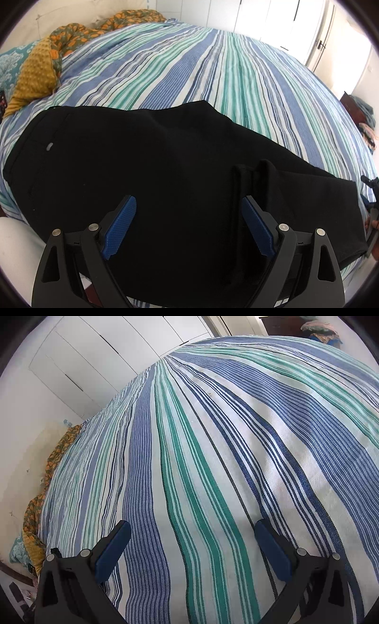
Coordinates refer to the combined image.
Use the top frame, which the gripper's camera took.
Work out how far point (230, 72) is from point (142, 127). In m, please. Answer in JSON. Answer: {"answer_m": 0.323}
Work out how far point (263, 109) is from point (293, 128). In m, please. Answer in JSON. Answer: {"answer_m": 0.081}
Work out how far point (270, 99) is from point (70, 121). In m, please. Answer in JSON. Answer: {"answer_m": 0.405}
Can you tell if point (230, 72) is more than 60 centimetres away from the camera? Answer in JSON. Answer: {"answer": false}
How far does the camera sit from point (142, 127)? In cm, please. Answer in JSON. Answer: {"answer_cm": 16.1}
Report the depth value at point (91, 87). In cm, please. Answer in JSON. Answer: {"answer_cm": 26.2}
